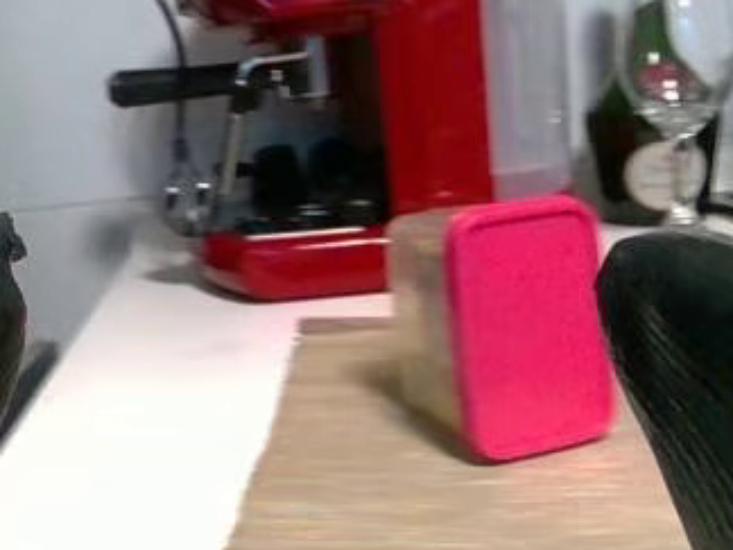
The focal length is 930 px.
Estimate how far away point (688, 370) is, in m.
0.083
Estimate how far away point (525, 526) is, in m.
0.287
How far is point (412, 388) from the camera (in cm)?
37.4
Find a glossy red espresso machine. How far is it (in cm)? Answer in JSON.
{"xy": [383, 57], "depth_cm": 57.4}
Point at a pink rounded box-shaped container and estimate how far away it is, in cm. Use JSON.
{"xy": [510, 327], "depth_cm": 32.6}
